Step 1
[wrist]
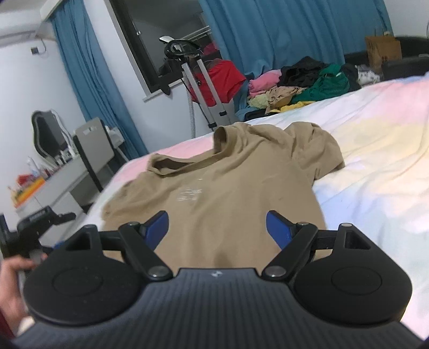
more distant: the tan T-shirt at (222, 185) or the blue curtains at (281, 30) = the blue curtains
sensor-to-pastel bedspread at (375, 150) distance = 26.8 cm
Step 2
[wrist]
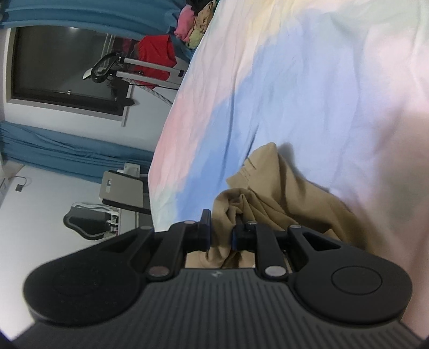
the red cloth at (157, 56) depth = 105.6 cm
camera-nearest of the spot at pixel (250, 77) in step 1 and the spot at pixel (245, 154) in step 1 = the spot at pixel (245, 154) in step 1
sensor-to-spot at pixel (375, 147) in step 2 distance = 10.2 cm
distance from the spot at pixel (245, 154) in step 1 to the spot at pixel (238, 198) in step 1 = 12.2 cm
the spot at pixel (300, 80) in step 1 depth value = 105.4 cm
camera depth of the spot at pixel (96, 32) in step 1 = 132.1 cm
